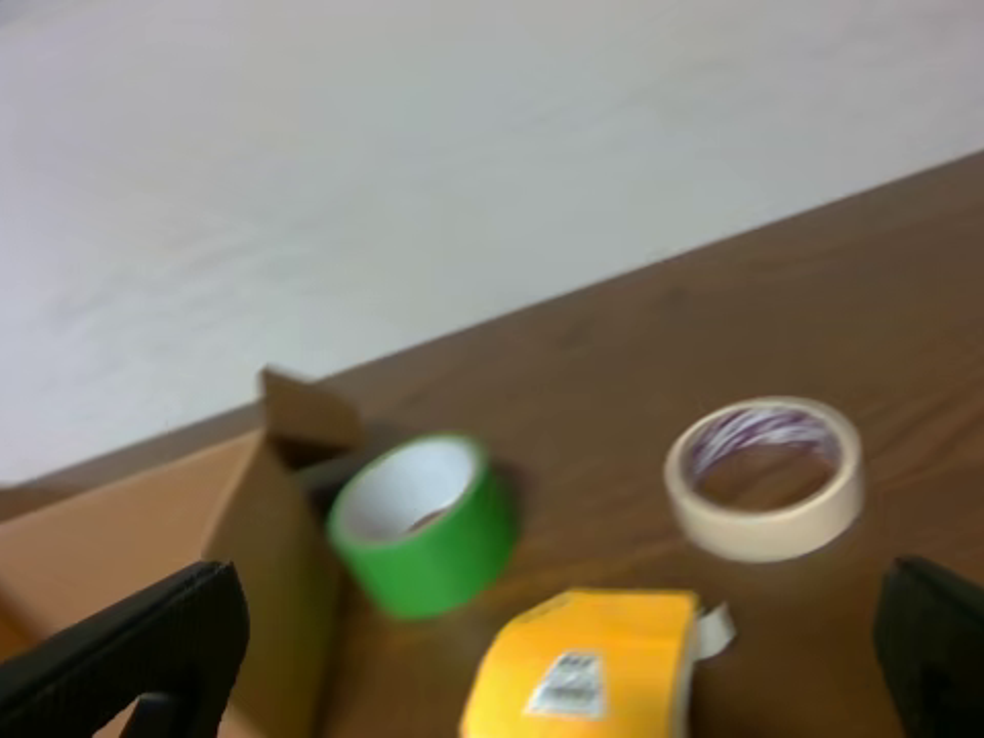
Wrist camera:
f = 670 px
- If this photo were flipped horizontally, would the green roll seen at x=427, y=480 appear on the right or left side of the gripper?
= right
- If the photo were rotated 180 degrees, which side of the green roll seen at x=427, y=480 would the tape roll seen at x=788, y=531 be on, left or right?
= left
- If you push the tape roll seen at x=788, y=531 toward the centre of the photo, on which side of it are you, left or right?
= right
